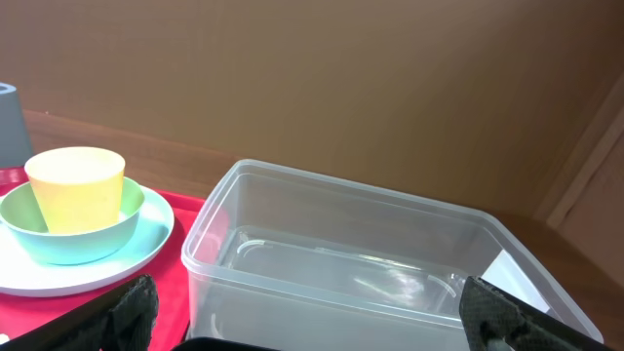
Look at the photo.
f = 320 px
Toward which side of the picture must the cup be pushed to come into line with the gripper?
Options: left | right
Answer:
right
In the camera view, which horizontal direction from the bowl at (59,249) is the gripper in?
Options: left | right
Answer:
right
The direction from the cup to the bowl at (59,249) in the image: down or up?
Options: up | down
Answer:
down
